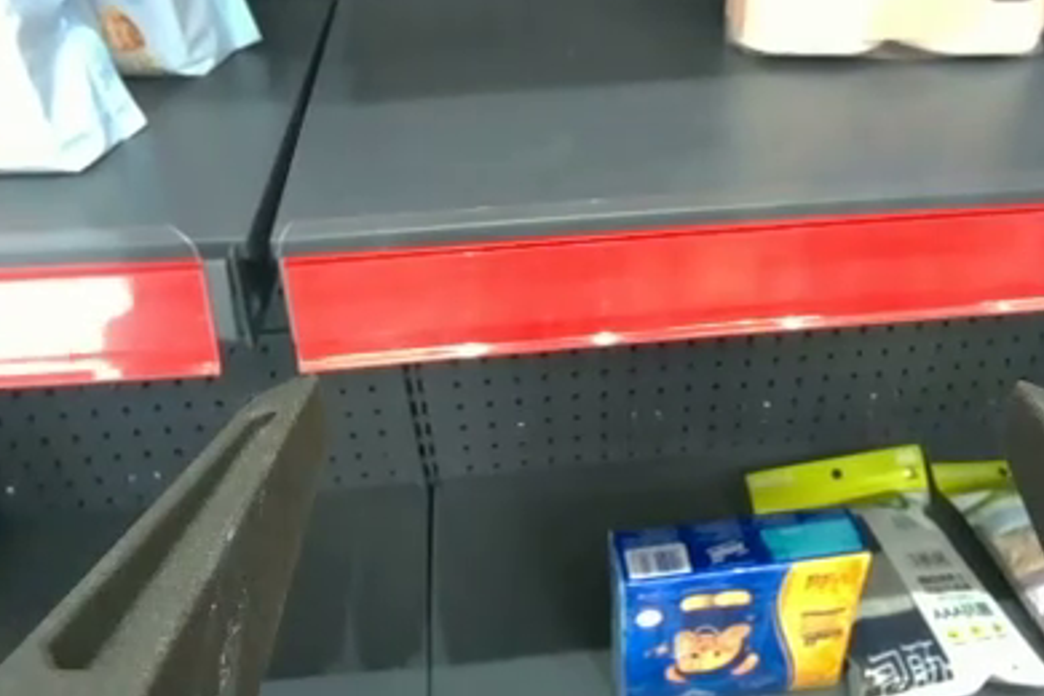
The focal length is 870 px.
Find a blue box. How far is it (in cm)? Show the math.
Position in the image: (740, 590)
Edges: (616, 622), (858, 596)
Apparent size = √((858 − 616)² + (622 − 596)²) = 243 px
Physical size ≈ 16.3 cm
Depth = focal length × physical size ÷ apparent size = 870 × 16.3 ÷ 243 = 58.4 cm
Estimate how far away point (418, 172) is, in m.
0.331
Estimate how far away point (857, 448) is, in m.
0.845
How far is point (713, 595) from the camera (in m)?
0.550
